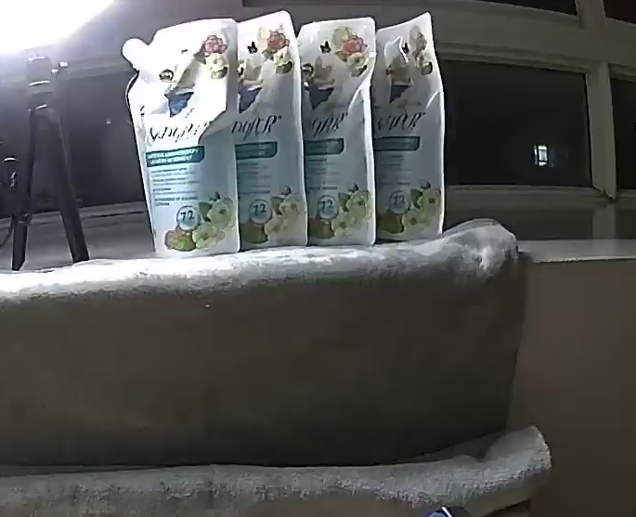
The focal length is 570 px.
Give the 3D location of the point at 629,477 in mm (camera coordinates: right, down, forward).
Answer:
(342, 206, 506)

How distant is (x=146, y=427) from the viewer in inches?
16.13

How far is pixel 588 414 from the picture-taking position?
482 mm

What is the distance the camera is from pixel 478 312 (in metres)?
0.444

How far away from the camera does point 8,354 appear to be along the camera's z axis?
0.382 m

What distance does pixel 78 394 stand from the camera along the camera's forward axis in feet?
1.301

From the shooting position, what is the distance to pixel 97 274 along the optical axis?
0.409 meters

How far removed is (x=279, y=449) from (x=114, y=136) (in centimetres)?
90.5

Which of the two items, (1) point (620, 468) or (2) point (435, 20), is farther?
(2) point (435, 20)

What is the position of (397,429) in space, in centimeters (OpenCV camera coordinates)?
(6.8, 13.4, 44.6)

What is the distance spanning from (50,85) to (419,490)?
1.524ft

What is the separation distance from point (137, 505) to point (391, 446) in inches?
8.14

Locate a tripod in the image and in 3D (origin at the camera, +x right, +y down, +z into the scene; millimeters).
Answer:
(56, 149), at (-227, -103, 467)

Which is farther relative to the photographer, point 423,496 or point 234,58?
point 234,58

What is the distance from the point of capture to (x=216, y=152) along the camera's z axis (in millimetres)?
501

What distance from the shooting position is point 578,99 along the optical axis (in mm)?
1292

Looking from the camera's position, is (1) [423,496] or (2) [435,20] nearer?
(1) [423,496]

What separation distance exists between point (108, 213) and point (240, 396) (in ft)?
2.735
